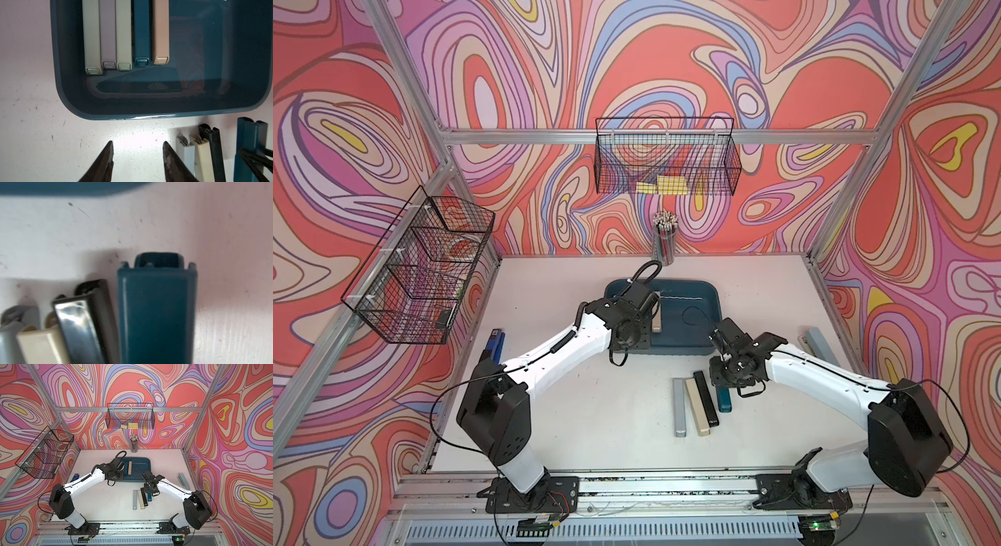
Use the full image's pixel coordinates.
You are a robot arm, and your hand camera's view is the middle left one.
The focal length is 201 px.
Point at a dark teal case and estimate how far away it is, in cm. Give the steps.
Location: (155, 326)
Endpoints: (119, 352), (193, 352)
Apparent size = 193 - 119 = 74 px
True size ~ 2.6 cm
Depth = focal length * true size / apparent size = 201 * 2.6 / 74 = 7.1 cm
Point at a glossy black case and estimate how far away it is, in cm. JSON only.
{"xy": [85, 342], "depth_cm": 12.1}
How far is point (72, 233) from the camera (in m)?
0.140
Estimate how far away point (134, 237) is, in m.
0.138
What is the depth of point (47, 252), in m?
0.143
